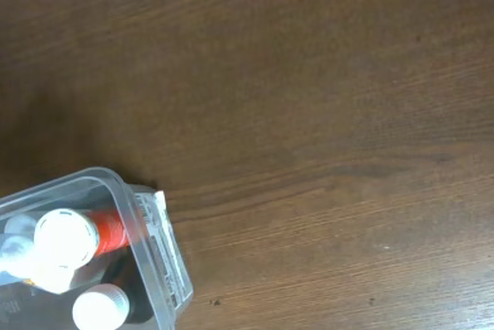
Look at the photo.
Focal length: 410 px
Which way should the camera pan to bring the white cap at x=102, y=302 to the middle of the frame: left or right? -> left
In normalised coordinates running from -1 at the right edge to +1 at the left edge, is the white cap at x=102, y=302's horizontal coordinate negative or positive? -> positive
